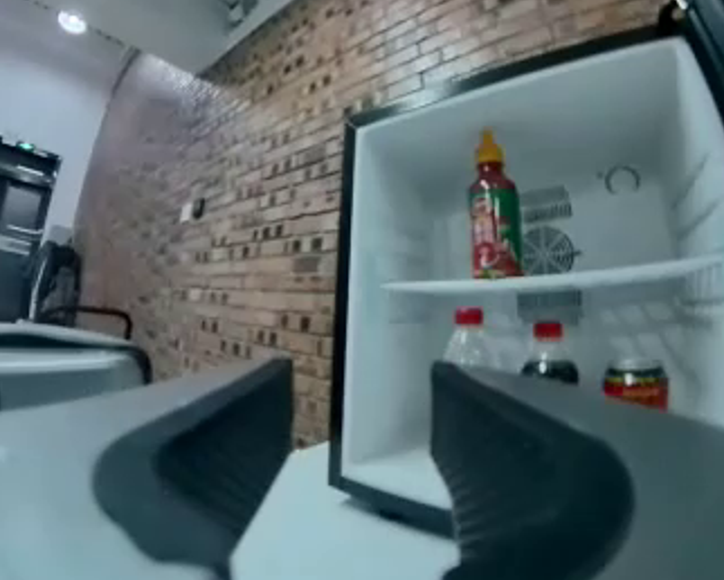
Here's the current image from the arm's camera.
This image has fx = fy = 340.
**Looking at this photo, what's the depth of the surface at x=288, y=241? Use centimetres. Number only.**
108.7

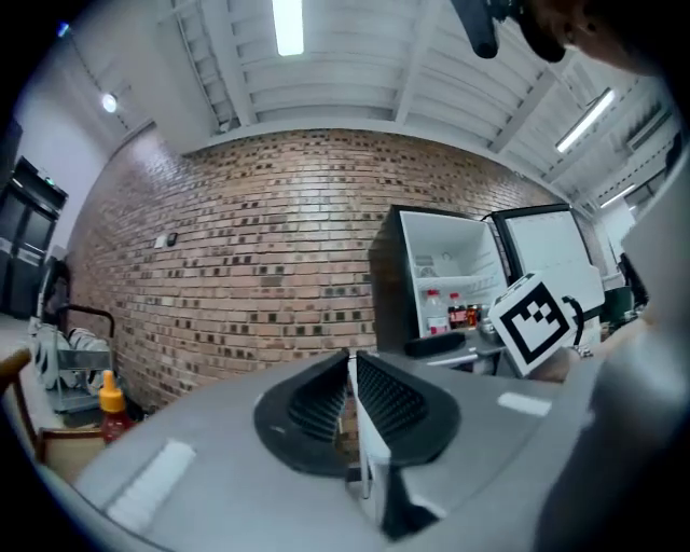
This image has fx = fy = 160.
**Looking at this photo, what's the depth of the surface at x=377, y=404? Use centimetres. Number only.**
8.1

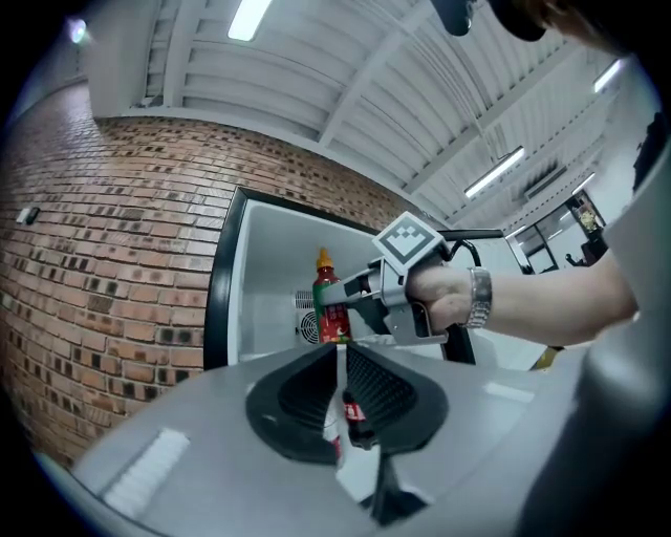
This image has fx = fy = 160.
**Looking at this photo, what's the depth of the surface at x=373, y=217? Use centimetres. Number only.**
118.2

